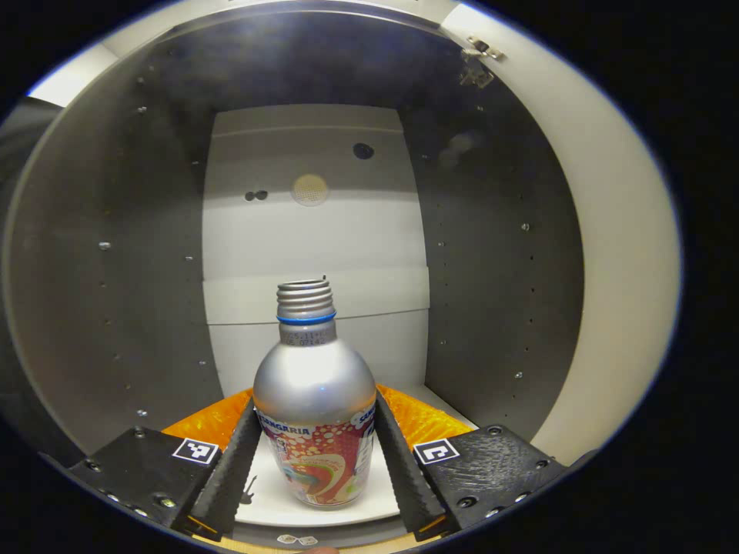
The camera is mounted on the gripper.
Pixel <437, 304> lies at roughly 36.7 cm from the camera.
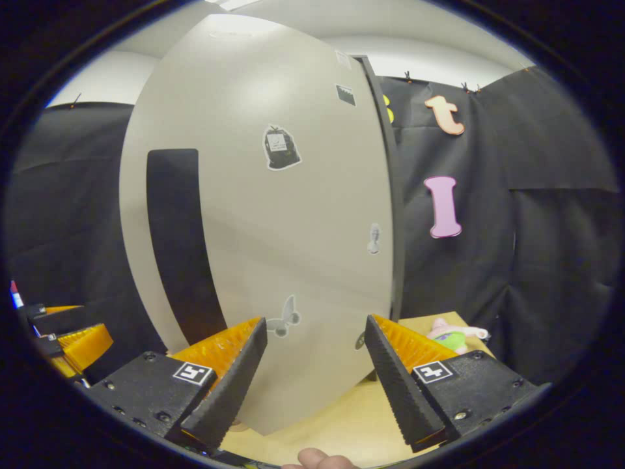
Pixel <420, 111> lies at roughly 82.3 cm from the camera.
